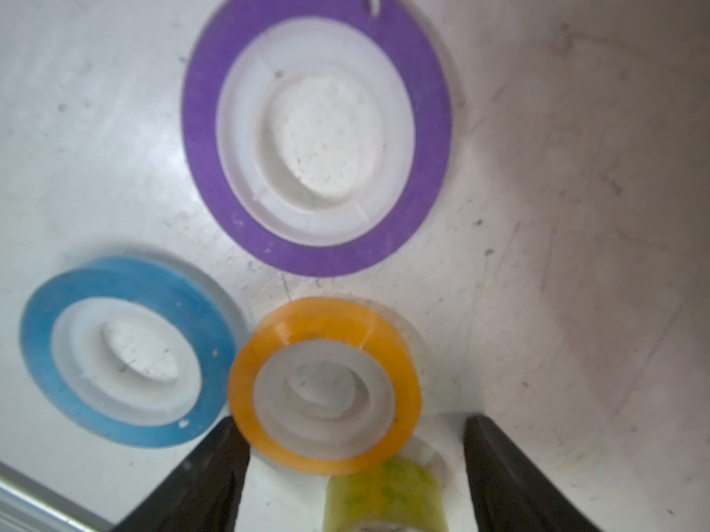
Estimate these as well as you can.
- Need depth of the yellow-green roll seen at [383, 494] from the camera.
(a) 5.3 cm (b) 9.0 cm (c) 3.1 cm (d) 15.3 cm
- b
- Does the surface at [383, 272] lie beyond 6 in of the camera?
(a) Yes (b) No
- b
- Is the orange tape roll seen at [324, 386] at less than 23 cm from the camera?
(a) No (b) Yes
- b
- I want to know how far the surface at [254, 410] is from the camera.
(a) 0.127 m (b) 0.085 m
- b
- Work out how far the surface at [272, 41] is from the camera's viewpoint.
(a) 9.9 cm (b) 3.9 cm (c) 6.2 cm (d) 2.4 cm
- c
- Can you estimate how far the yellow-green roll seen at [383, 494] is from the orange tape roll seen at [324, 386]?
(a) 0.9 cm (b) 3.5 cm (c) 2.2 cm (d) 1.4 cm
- b
